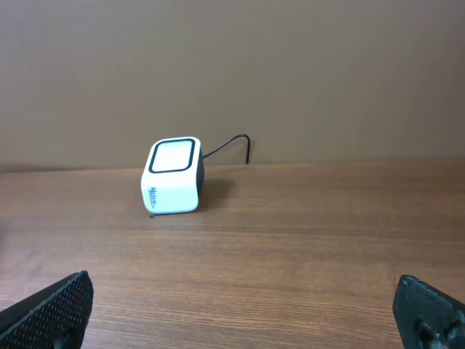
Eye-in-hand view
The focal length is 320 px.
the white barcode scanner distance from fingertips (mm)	411
